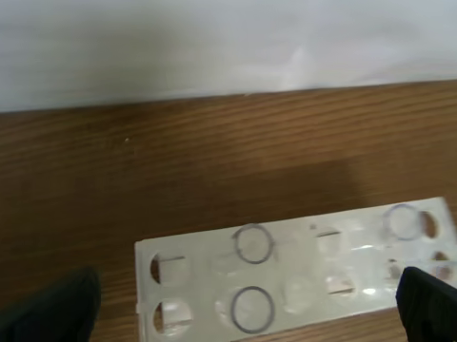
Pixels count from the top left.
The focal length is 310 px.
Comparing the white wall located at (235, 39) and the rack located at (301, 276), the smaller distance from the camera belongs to the rack.
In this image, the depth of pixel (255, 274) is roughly 0.163 meters.
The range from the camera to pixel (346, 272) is 0.165 meters.
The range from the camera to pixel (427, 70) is 0.313 meters.
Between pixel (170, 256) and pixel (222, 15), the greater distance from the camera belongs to pixel (222, 15).
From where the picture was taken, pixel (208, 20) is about 0.222 meters away.
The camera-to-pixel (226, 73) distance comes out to 0.272 meters.
